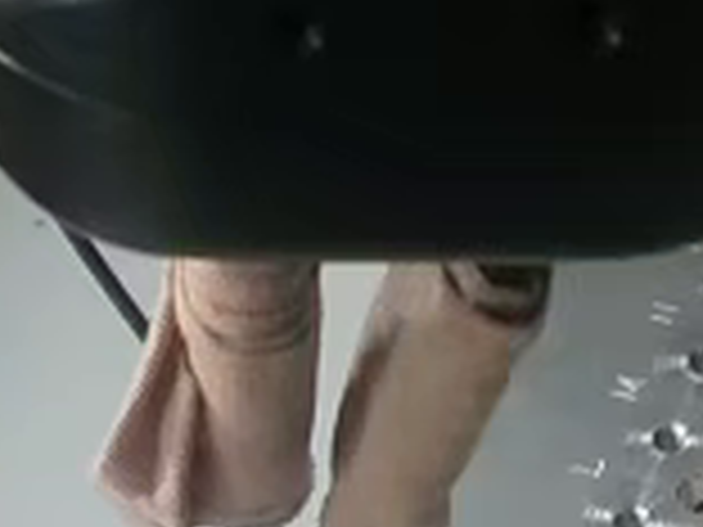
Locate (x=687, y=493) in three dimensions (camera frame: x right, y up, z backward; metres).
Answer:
(0.066, -0.045, -0.272)

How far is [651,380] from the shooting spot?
0.289 meters

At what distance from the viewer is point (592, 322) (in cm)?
30.4

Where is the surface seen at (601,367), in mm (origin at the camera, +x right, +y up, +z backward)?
(53, -22, -295)

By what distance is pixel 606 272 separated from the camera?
0.311 meters

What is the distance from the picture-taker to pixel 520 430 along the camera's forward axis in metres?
0.292

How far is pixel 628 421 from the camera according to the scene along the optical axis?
0.285 meters

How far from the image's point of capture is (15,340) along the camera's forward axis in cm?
135.2

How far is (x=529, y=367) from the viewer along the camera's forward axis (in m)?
0.302

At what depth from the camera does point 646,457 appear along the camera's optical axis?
10.95 inches

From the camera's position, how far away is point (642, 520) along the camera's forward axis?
10.68 inches

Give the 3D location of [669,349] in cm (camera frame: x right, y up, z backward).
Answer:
(6.7, -1.8, -29.3)
